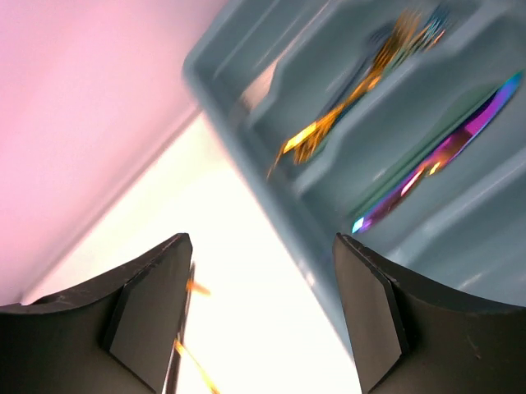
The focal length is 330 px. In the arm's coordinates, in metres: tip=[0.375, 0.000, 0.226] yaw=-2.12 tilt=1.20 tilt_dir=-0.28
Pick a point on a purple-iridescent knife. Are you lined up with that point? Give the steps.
Purple-iridescent knife: at (454, 144)
Where the gripper would land, going straight down: (388, 263)
Offset right in the image ~ 0.073 m
Offset up in the image ~ 0.110 m
Image right, in the arm's axes = (cos(yaw), sin(yaw)) = (cos(-2.12), sin(-2.12)) = (-0.522, -0.853)
Image up, in the arm's axes = (-sin(yaw), cos(yaw)) = (0.853, -0.522)
Move = offset right * image right + offset up * image up = 0.073 * (-0.522, -0.853) + 0.110 * (0.853, -0.522) = (0.056, -0.120) m
New position = tip + move = (0.375, 0.000) + (0.056, -0.120) = (0.431, -0.120) m
Length of the move = sqrt(0.056**2 + (-0.120)**2) = 0.132 m
Lined up (within 0.02 m)? 0.132 >= 0.02, so no
